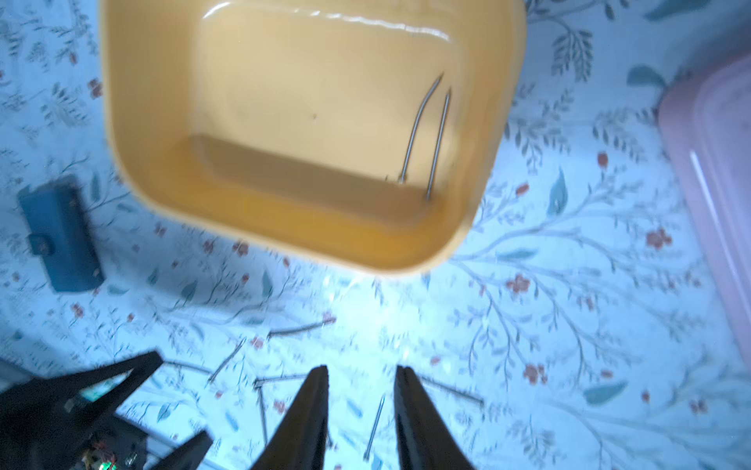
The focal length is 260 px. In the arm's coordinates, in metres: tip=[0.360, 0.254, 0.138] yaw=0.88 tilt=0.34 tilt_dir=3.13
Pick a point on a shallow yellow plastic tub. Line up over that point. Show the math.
Shallow yellow plastic tub: pixel (264, 98)
Where the gripper would land: (400, 261)
Gap right in the picture ≈ -0.114 m
Gap up in the picture ≈ 0.124 m
Picture right, in the arm's axes = (cos(yaw), sin(yaw)) = (cos(0.88), sin(0.88)) = (0.637, 0.771)
Picture up, in the arm's axes = (-sin(yaw), cos(yaw)) = (-0.771, 0.637)
Move = gap right × picture right + gap up × picture up = -0.114 × (0.637, 0.771) + 0.124 × (-0.771, 0.637) = (-0.168, -0.009) m
Goal = tip + move = (0.360, 0.254) + (-0.168, -0.009) = (0.192, 0.245) m
Distance to move = √((-0.168)² + (-0.009)²) = 0.168 m
Lined up before moving (within 0.02 m)? 0.168 ≥ 0.02, so no
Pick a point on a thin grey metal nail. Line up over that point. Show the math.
Thin grey metal nail: pixel (450, 89)
Where the gripper would land: (400, 261)
Gap right in the picture ≈ 0.032 m
Gap up in the picture ≈ 0.123 m
Picture right, in the arm's axes = (cos(yaw), sin(yaw)) = (cos(0.88), sin(0.88)) = (0.637, 0.771)
Picture up, in the arm's axes = (-sin(yaw), cos(yaw)) = (-0.771, 0.637)
Move = gap right × picture right + gap up × picture up = 0.032 × (0.637, 0.771) + 0.123 × (-0.771, 0.637) = (-0.074, 0.103) m
Goal = tip + move = (0.360, 0.254) + (-0.074, 0.103) = (0.286, 0.357) m
Distance to move = √((-0.074)² + 0.103²) = 0.127 m
Lined up before moving (within 0.02 m)? 0.127 ≥ 0.02, so no
